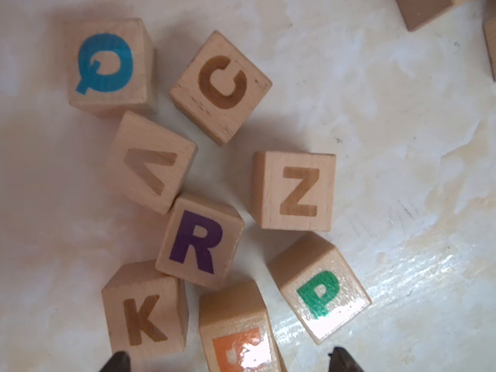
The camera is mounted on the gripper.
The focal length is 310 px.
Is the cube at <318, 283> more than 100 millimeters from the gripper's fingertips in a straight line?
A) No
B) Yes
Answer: A
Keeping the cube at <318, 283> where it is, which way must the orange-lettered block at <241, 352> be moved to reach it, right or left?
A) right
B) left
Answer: A
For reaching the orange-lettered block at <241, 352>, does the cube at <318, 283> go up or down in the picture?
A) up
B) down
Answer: B
